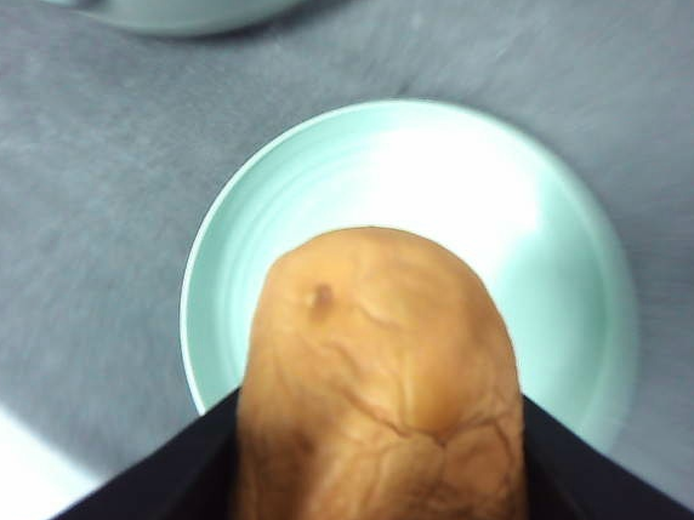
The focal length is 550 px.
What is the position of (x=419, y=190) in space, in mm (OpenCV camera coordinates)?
(36, -34, 270)

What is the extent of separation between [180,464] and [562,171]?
0.22 meters

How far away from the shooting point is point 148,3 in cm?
25.8

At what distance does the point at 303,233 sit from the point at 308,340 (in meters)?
0.19

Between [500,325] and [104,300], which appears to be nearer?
[500,325]

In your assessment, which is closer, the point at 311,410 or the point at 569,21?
the point at 311,410

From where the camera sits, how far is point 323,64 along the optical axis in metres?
0.30

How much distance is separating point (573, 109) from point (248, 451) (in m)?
0.25

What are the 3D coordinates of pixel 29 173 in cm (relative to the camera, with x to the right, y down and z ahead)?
(-17.6, -4.8, 31.4)

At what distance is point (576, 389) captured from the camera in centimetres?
23.9

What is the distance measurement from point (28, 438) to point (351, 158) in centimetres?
21.6

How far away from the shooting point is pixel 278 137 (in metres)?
0.27

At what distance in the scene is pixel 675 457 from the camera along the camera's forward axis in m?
0.24

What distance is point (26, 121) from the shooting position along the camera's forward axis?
1.053ft

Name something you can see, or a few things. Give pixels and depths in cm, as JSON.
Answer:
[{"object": "green plate", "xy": [555, 247], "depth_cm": 25.3}]

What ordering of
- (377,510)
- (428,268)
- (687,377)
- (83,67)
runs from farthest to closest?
(83,67), (687,377), (428,268), (377,510)

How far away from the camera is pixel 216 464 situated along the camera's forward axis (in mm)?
90

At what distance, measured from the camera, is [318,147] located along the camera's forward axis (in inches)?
10.73
